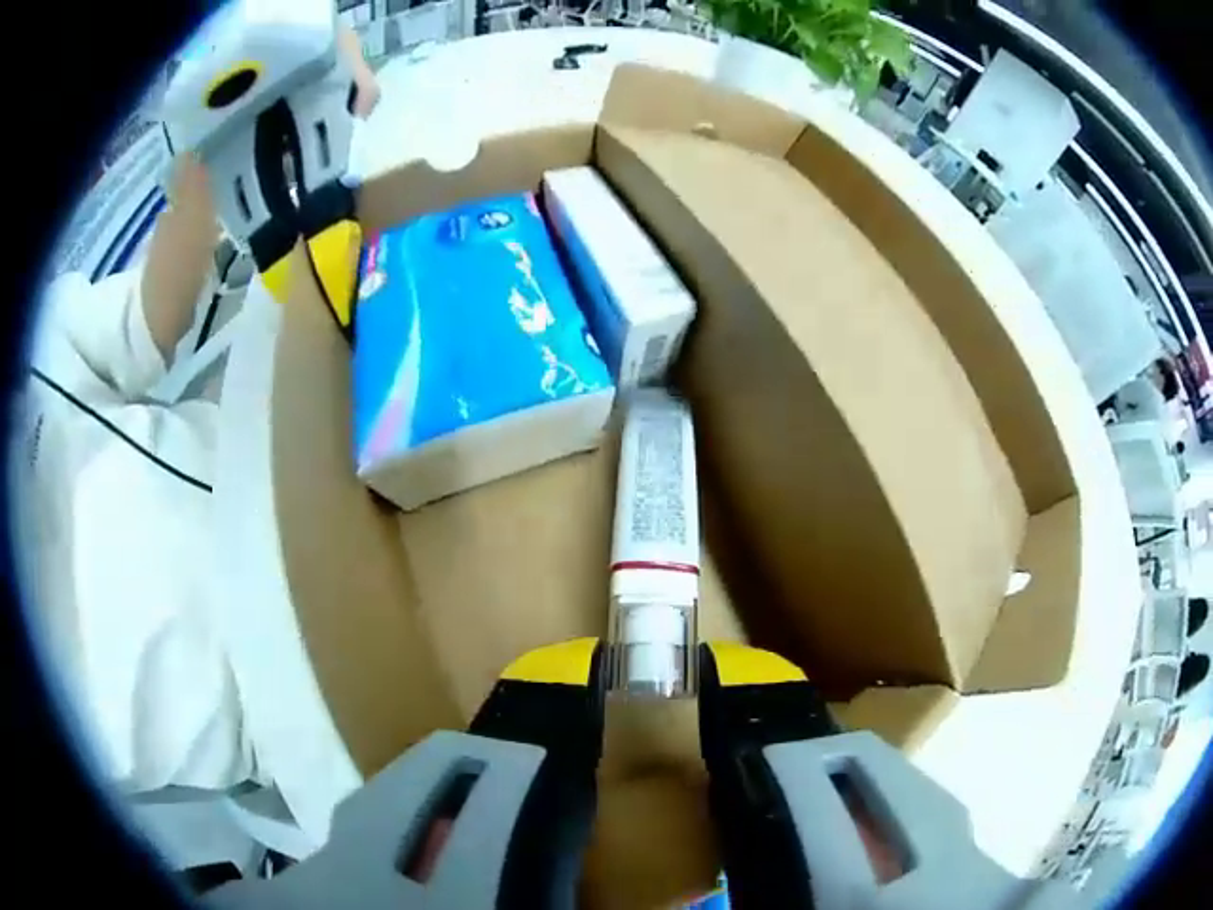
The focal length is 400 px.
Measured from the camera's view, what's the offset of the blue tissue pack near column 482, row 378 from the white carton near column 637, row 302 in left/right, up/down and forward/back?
Left by 5.3 cm, then down by 3.0 cm, then back by 1.2 cm

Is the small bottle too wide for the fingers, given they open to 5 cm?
No

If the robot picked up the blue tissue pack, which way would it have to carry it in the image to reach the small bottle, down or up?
Down

